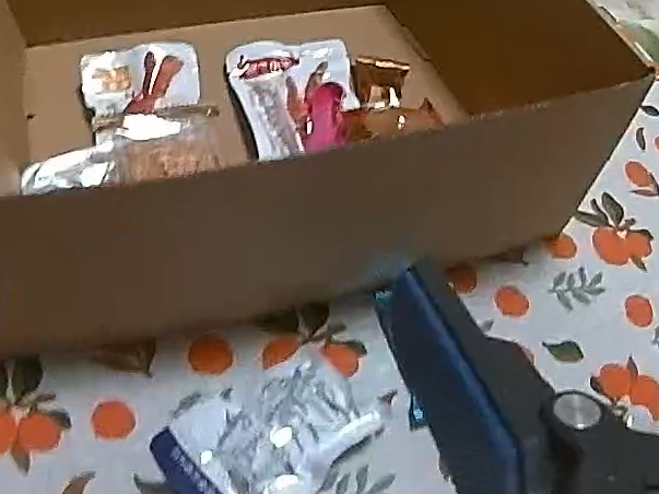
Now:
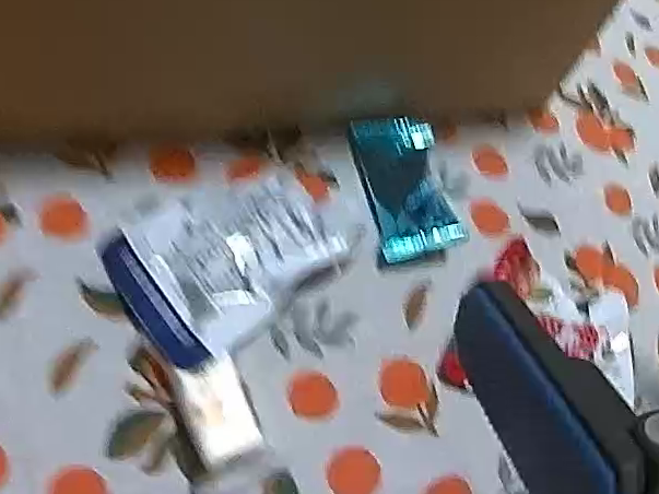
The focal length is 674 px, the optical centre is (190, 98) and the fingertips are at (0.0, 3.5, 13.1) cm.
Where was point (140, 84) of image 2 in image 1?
[171, 296]
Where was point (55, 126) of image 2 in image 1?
[95, 334]
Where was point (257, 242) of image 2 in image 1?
[295, 429]
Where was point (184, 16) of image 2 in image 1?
[205, 242]
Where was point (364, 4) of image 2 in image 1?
[375, 202]
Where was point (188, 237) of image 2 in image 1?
[231, 432]
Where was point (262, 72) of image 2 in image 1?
[285, 270]
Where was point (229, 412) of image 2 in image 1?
out of view
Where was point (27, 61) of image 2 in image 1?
[62, 293]
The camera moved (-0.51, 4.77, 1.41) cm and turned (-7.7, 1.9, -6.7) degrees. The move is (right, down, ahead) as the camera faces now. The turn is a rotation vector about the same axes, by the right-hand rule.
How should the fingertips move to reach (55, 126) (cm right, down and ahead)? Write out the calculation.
Match in image 1: (95, 334)
Lens distortion: too large to triangulate
Estimated depth ≈ 27.4 cm
Right of the camera = (x − centre x) × depth / focal length = (55 − 190) × 27.4 / 674 = -5.5 cm
Down from the camera = (y − centre y) × depth / focal length = (126 − 98) × 27.4 / 674 = 1.1 cm
From the fingertips = (right, down, depth) − fingertips = (-5.5, 1.1, 27.4) − (0.0, 3.5, 13.1) = (-5.5, -2.4, 14.3) cm
Between the fingers? no
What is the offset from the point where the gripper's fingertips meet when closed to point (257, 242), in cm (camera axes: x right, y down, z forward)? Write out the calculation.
Match in image 1: (295, 429)
Lens distortion: too large to triangulate
Estimated depth ≈ 25.1 cm
Right of the camera = (x − centre x) × depth / focal length = (257 − 190) × 25.1 / 674 = 2.5 cm
Down from the camera = (y − centre y) × depth / focal length = (242 − 98) × 25.1 / 674 = 5.4 cm
From the fingertips = (right, down, depth) − fingertips = (2.5, 5.4, 25.1) − (0.0, 3.5, 13.1) = (2.5, 1.9, 12.0) cm
Between the fingers? no
